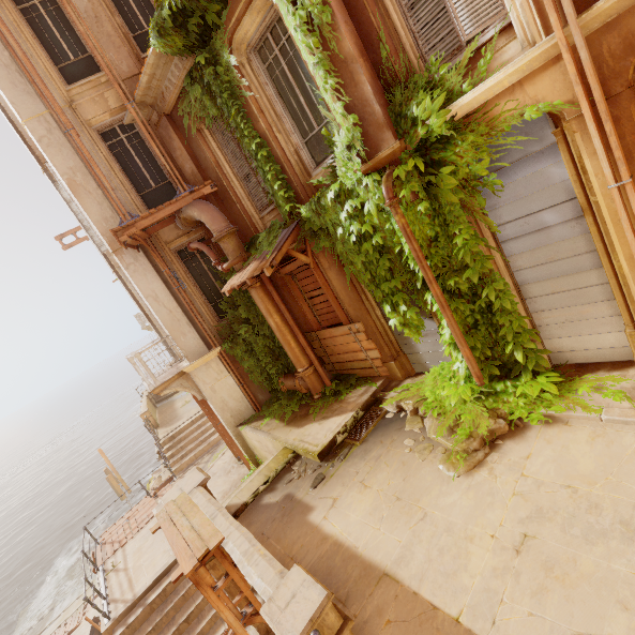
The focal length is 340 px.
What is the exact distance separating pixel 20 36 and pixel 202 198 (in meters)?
6.24

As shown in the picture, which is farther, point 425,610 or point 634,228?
point 634,228

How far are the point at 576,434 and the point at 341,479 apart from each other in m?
3.88

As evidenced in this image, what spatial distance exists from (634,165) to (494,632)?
5311 mm

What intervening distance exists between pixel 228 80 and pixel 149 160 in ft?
14.6

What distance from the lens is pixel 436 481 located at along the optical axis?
17.4 ft

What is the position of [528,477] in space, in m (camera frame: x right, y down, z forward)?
(2.81, 2.12, 4.58)

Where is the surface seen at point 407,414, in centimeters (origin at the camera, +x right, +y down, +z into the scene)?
(188, 202, 717)

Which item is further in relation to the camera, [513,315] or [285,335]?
[285,335]

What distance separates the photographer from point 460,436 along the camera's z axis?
552 centimetres

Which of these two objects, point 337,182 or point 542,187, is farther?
point 337,182

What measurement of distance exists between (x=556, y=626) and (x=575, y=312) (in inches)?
164

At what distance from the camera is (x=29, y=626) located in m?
22.9

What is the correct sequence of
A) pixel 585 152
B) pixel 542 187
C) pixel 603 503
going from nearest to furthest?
pixel 603 503 < pixel 585 152 < pixel 542 187

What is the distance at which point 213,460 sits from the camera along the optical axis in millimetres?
14715

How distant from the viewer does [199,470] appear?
728 centimetres

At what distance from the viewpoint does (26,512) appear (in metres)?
49.5

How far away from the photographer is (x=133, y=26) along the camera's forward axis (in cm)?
972

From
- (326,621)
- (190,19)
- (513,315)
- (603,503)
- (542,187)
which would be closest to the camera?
(326,621)

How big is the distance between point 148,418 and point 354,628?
1854 cm

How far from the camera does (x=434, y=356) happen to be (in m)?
7.76

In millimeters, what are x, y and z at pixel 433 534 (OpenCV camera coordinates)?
(1532, 2868, 4592)

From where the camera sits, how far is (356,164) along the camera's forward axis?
5777mm
